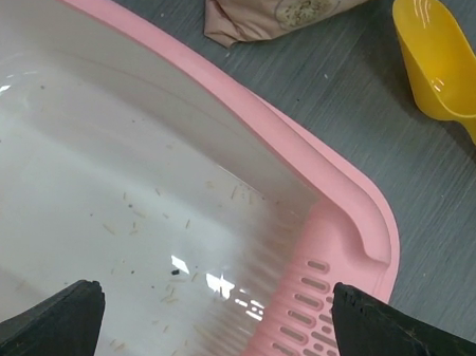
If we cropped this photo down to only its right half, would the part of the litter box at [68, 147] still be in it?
No
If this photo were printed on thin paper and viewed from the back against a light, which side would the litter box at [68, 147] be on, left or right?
Right
